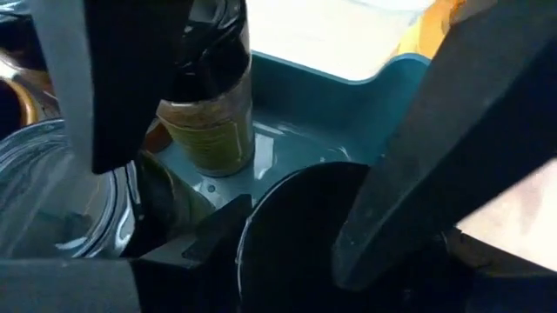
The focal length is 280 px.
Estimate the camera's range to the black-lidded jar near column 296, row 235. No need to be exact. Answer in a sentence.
It's roughly 3 inches from the lens.
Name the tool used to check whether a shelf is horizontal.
A spirit level
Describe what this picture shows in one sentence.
Dark gripper fingers reach over a teal tray holding several jars, seen from close up.
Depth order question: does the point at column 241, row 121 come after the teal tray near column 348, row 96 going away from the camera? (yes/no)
no
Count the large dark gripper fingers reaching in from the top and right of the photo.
Two
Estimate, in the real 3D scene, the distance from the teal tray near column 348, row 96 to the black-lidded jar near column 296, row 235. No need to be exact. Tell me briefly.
Approximately 4 inches.
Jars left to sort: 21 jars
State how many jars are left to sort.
There are 21 jars left to sort.
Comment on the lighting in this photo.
The background at the top and right is bright, while the gripper and nearby objects are quite dark.
